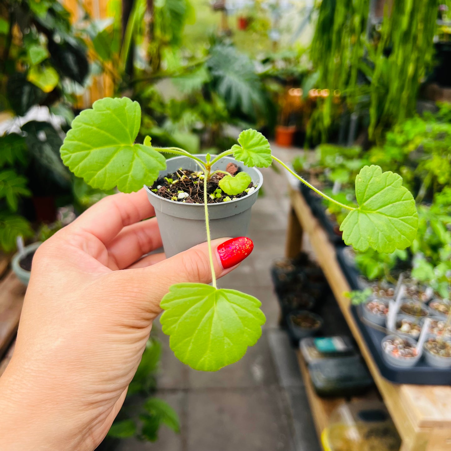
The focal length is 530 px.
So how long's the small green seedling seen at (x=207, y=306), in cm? About 15.7 cm.
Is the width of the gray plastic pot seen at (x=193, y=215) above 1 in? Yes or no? yes
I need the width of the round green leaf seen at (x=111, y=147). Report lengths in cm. 4.2 cm, roughly.
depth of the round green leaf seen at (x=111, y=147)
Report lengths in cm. Estimated at 23.5 cm.
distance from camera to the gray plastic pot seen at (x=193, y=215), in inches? It's 10.3 in away.
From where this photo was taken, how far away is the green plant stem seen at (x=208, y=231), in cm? Somewhere near 24.2 cm.
